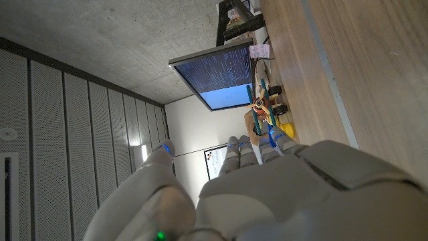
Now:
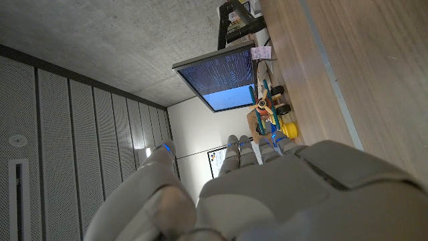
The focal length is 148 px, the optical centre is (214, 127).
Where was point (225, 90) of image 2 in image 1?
[222, 89]
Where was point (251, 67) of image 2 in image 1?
[249, 66]
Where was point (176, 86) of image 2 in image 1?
[174, 83]
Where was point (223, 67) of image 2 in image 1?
[220, 65]
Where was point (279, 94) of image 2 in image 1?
[276, 94]
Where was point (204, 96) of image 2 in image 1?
[202, 94]
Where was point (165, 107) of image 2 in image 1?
[162, 104]
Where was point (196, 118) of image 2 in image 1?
[193, 116]
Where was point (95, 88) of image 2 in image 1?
[90, 83]
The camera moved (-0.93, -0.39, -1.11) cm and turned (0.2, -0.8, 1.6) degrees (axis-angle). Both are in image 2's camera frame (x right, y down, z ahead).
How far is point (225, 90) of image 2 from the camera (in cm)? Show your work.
Match in image 1: (222, 89)
Lens distortion: small
With the camera's turn undone = (222, 89) rotated by (-0.2, 0.8, -1.6) degrees = (223, 89)
Parallax in x = 223 - 225 = -2 px, too small to triangulate
Depth ≈ 87.6 cm
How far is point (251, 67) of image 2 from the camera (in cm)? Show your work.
Match in image 1: (249, 66)
Lens distortion: small, but non-square pixels can throw off triangulation
Depth ≈ 70.2 cm
